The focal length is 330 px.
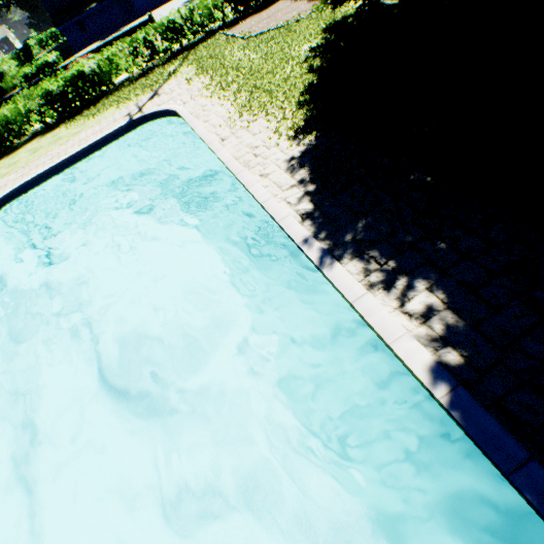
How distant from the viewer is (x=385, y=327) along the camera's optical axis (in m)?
4.48

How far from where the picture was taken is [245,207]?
36.8 feet

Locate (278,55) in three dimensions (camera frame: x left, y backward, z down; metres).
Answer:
(-0.27, -13.11, -8.77)

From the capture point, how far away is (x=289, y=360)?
23.9 ft

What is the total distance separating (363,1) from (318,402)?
13.9 metres

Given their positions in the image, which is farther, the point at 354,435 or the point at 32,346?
the point at 32,346

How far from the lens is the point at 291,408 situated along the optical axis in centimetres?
658

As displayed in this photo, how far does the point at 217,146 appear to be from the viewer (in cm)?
976

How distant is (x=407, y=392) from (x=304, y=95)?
339 inches

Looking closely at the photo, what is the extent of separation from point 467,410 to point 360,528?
284 cm

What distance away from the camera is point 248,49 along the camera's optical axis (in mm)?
15051

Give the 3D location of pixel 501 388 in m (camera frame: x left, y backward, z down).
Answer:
(-2.50, -3.64, 1.27)

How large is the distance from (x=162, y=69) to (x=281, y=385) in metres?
19.3

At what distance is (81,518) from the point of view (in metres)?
6.71

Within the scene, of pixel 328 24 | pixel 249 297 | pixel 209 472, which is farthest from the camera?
pixel 328 24

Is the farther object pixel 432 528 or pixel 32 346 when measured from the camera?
pixel 32 346

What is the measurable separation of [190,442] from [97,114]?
17427 millimetres

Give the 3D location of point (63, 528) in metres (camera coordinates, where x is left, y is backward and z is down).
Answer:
(4.18, -6.72, 5.12)

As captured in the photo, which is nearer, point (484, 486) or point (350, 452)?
point (484, 486)

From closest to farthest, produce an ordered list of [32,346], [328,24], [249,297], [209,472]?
[209,472]
[249,297]
[32,346]
[328,24]

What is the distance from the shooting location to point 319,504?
17.7 feet

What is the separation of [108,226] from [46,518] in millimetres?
11595

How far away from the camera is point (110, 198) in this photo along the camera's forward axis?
638 inches
